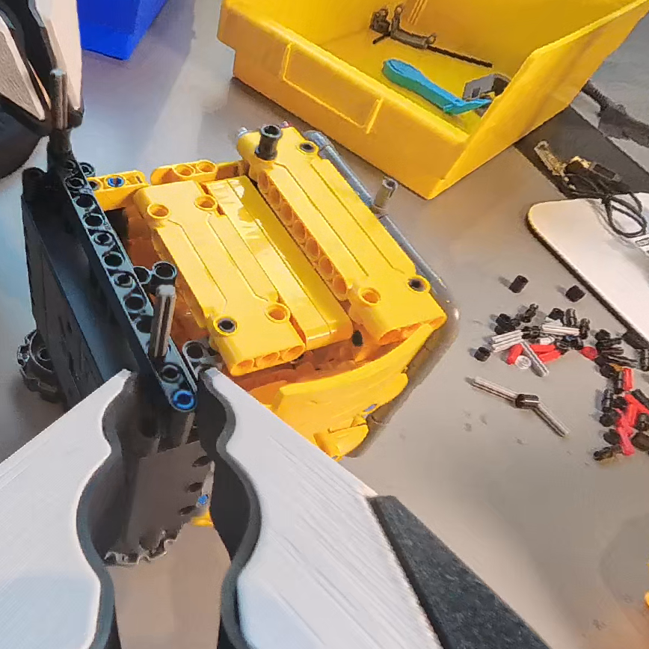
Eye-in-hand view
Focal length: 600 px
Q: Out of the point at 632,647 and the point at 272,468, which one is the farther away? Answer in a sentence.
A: Between the point at 272,468 and the point at 632,647, the one that lies farther from the camera is the point at 632,647.
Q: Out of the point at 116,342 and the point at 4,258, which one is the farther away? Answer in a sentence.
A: Between the point at 4,258 and the point at 116,342, the one that lies farther from the camera is the point at 4,258.
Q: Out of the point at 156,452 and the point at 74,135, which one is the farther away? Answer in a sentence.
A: Between the point at 74,135 and the point at 156,452, the one that lies farther from the camera is the point at 74,135.
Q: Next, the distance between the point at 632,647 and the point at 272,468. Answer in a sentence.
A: The segment joining the point at 632,647 and the point at 272,468 has a length of 23.9cm.
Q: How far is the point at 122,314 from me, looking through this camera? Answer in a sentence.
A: The camera sees the point at 122,314 at a depth of 15.1cm.
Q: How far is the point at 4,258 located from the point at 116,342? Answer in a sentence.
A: The direct distance between the point at 4,258 and the point at 116,342 works out to 17.8cm.
